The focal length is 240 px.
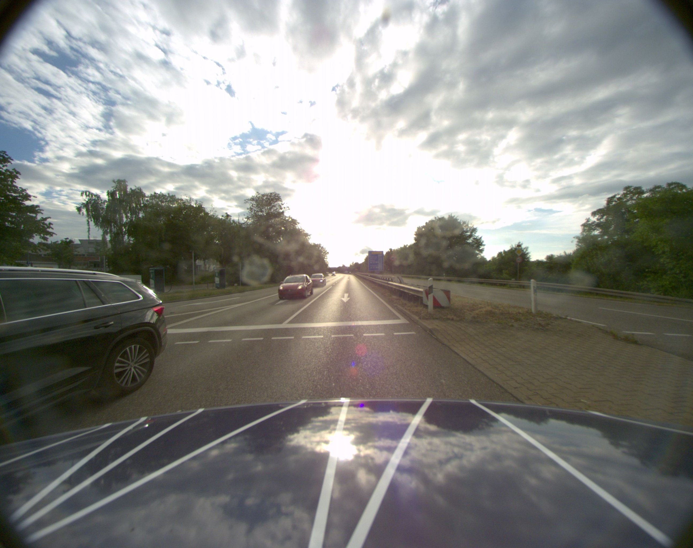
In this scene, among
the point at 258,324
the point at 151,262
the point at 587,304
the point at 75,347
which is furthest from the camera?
the point at 151,262

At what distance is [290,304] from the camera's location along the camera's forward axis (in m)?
12.8

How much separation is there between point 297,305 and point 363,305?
3.28 metres

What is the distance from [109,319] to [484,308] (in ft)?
32.8

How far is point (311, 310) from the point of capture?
10.4m

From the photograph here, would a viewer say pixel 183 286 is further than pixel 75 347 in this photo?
Yes

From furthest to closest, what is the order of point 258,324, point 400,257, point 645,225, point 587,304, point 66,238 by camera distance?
point 400,257
point 66,238
point 645,225
point 587,304
point 258,324

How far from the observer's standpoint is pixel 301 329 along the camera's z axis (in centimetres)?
704

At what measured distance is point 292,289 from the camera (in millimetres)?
14220

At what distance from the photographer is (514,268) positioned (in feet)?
140

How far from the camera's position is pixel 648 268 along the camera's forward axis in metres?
15.9

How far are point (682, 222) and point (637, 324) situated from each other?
1085 cm

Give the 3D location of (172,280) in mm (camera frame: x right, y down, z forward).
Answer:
(-27279, 567, 37750)

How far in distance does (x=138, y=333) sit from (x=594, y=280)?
997 inches

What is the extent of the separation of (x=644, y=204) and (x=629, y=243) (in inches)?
146

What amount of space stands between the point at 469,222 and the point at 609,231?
692 inches

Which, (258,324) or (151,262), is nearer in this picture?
(258,324)

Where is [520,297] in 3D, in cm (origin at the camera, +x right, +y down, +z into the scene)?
(1115, 133, 1567)

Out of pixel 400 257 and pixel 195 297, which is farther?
pixel 400 257

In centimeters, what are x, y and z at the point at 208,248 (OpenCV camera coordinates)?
(-2616, -533, 4555)

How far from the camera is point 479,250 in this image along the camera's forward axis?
40.6 metres

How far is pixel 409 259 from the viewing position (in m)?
63.1

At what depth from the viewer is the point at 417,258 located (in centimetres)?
5692
